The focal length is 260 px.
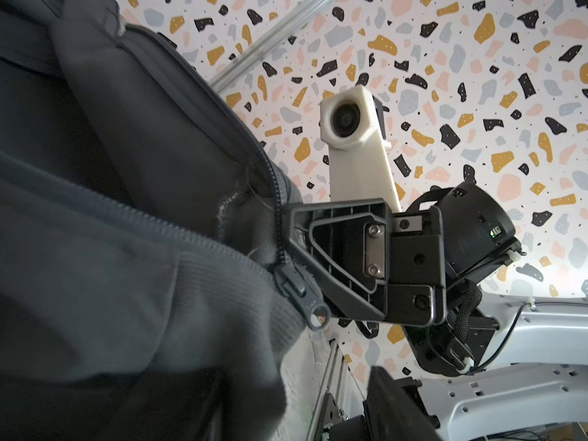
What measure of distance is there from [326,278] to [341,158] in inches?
3.99

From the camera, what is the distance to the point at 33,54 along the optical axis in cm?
17.3

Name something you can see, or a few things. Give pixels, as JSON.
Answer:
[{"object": "zip slider", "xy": [292, 288]}]

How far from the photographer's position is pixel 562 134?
23.36 inches

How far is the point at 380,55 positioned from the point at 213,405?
788 millimetres

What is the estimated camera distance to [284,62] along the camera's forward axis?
730 mm

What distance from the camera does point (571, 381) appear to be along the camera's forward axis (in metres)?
0.28

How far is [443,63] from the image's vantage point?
0.65 meters

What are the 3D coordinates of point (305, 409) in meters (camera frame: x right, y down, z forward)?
(0.016, 0.250, 0.352)

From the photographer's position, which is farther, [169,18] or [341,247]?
[169,18]

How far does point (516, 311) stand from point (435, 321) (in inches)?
7.11

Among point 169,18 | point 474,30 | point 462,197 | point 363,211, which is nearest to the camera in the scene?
point 363,211

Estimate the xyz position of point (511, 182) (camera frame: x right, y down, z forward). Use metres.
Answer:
(0.510, -0.080, 0.609)

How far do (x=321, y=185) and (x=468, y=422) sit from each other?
0.53 metres

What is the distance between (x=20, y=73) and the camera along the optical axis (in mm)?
166

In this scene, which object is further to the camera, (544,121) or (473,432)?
(544,121)

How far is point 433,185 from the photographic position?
64.4 centimetres

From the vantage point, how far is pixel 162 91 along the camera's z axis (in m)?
0.15
